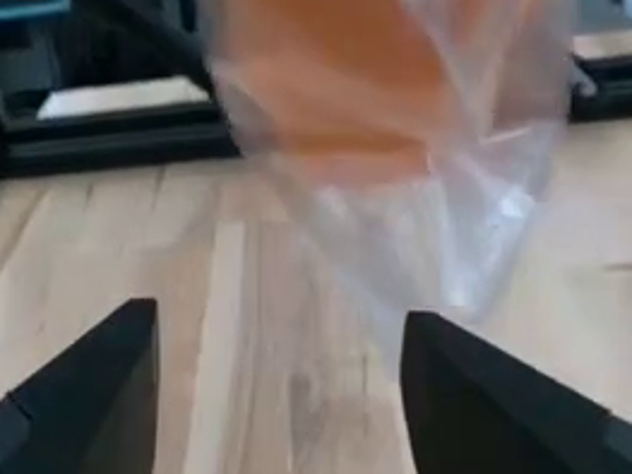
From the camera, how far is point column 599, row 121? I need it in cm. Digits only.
54.9
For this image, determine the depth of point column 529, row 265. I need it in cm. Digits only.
41.4
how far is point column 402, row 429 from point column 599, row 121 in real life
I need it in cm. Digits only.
31.4
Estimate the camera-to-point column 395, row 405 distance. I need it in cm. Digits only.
33.6
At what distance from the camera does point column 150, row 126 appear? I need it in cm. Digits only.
58.0
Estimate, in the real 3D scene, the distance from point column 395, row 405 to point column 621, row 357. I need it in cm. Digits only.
10.0
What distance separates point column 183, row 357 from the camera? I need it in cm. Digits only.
37.0
